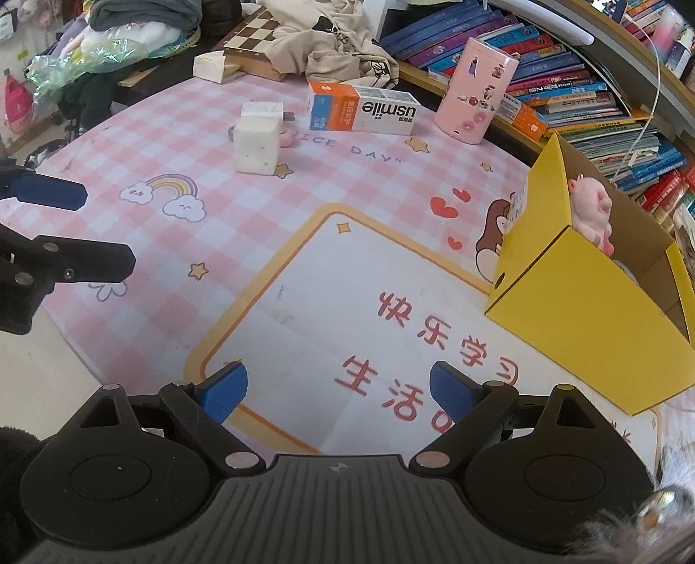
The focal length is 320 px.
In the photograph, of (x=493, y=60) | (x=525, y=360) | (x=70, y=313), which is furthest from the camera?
(x=493, y=60)

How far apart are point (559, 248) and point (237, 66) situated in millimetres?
533

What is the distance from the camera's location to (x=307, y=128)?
376mm

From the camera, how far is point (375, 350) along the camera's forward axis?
0.23 meters

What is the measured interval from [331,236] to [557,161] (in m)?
0.23

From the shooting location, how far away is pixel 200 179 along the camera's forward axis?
0.965ft

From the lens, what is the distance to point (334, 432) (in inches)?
7.62

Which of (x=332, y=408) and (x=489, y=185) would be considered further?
(x=489, y=185)

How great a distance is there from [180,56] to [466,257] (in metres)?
0.58

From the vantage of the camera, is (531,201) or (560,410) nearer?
(560,410)

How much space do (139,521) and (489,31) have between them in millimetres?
688

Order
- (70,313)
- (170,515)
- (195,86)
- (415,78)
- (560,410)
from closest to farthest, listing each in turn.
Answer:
(170,515), (560,410), (70,313), (195,86), (415,78)

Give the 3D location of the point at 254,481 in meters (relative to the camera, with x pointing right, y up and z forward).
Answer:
(-0.014, -0.034, 0.049)

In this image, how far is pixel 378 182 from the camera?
13.27 inches

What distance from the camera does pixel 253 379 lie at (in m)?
0.20

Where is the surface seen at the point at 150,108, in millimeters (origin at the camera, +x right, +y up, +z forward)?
(-270, 264, 363)

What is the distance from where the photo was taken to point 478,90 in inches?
14.54

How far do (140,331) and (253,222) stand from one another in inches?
5.23

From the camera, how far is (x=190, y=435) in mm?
63

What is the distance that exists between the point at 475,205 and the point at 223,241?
283 millimetres

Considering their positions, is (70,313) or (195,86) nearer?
(70,313)

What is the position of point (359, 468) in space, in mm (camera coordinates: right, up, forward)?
(4, -33, 52)

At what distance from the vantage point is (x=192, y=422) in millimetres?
69
